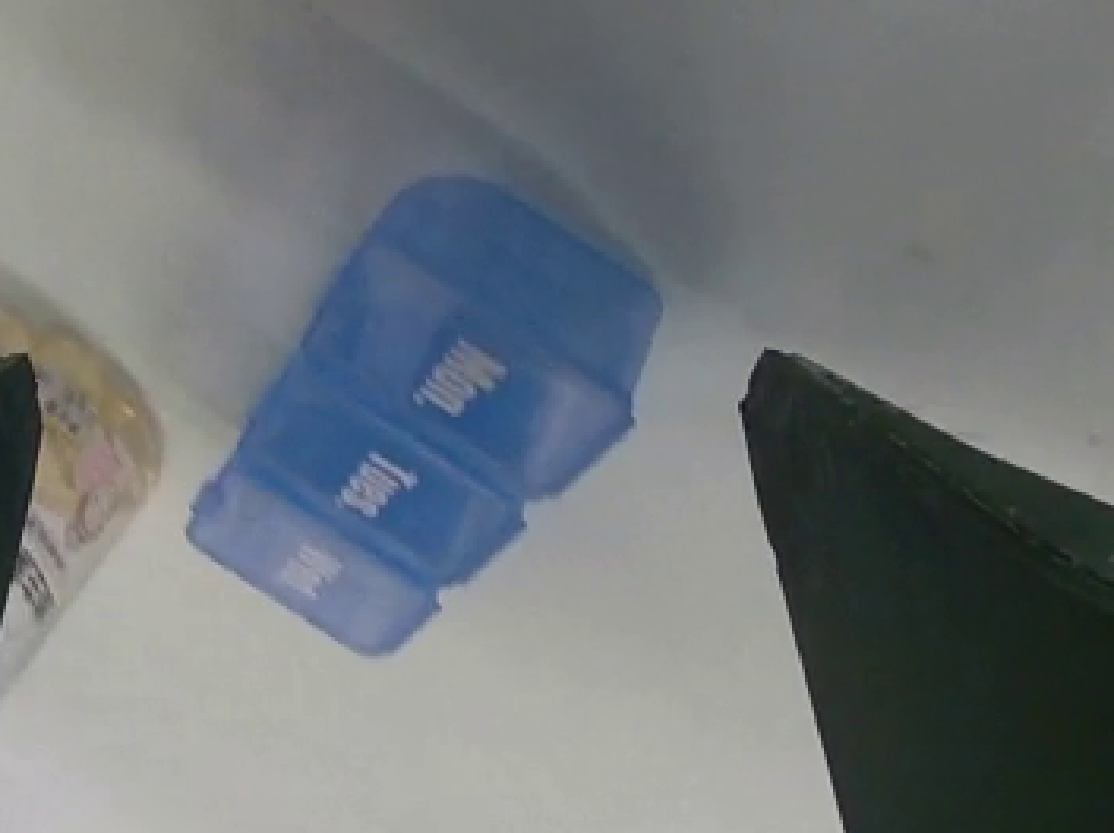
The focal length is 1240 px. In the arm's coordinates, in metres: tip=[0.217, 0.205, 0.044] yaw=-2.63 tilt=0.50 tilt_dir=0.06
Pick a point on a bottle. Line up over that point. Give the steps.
Bottle: pixel (105, 443)
Going straight down, the gripper lands at: (406, 366)
Error right in the picture: about -0.063 m
Error up in the picture: about -0.053 m
Picture right, in the arm's axes = (cos(yaw), sin(yaw)) = (cos(-2.63), sin(-2.63)) = (-0.872, -0.490)
Picture up, in the arm's axes = (-sin(yaw), cos(yaw)) = (0.490, -0.872)
Move = error right * picture right + error up * picture up = -0.063 * (-0.872, -0.490) + (-0.053) * (0.490, -0.872) = (0.029, 0.077) m
Goal = tip + move = (0.217, 0.205) + (0.029, 0.077) = (0.246, 0.282) m
Distance to move = sqrt(0.029^2 + 0.077^2) = 0.082 m
Lined up already (within 0.02 m)? 0.082 >= 0.02, so no
